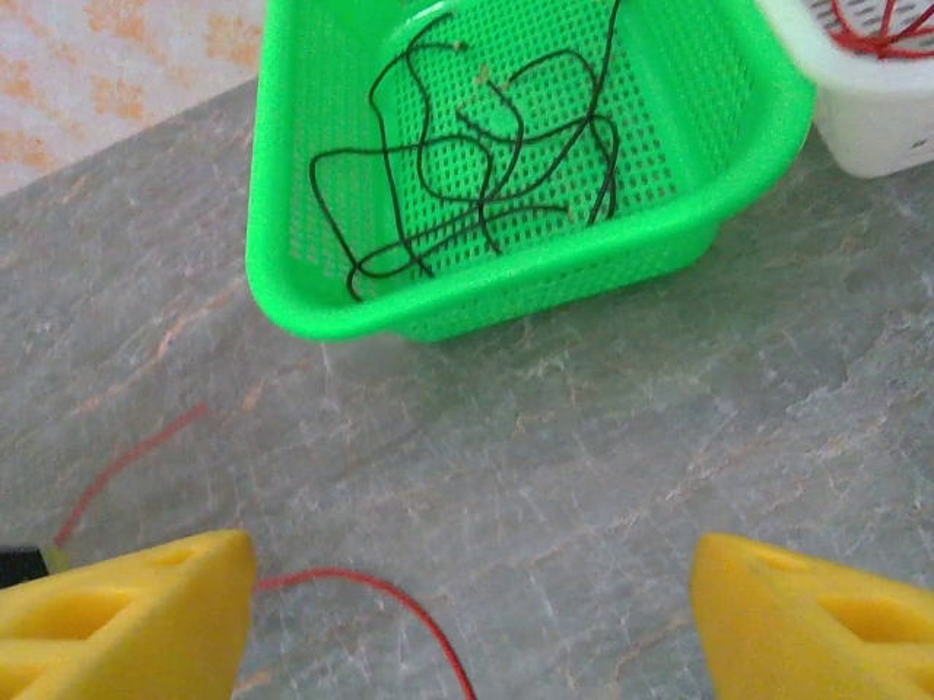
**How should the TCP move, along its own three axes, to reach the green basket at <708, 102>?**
0.12 m right; 0.06 m up; 0.25 m forward.

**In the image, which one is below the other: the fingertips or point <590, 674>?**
Point <590, 674>.

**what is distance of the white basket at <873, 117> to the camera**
Approx. 0.22 m.

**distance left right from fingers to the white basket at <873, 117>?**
0.15 m right.

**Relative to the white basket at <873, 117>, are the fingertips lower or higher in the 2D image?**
Lower.

